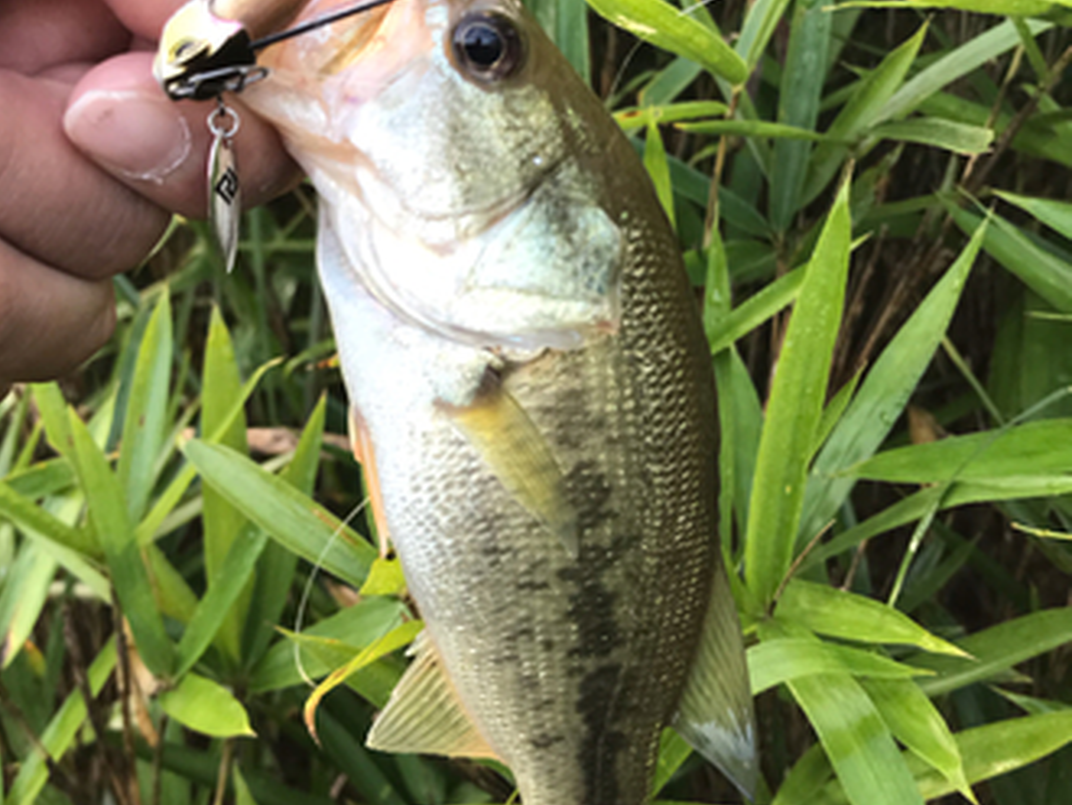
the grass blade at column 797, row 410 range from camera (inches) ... 8.7
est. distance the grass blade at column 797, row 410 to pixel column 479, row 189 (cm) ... 7.2
